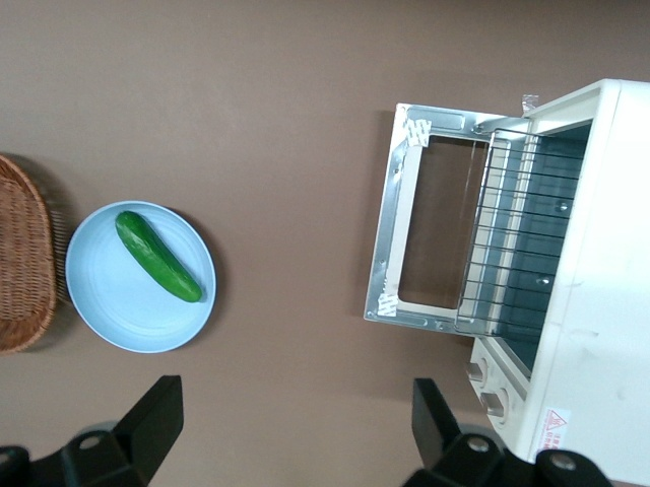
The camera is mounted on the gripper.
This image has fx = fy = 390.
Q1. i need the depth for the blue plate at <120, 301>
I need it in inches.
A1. Roughly 23.3in.

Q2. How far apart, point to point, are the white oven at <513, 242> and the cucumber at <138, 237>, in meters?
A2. I get 0.500m.

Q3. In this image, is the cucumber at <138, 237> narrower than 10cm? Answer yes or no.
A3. yes

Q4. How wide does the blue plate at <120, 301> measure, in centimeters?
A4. I'd put it at 22.4cm.

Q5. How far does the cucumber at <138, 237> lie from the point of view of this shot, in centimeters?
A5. It's about 53.6cm away.

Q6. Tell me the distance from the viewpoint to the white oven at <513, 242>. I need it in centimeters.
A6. The white oven at <513, 242> sits about 49.9cm away.

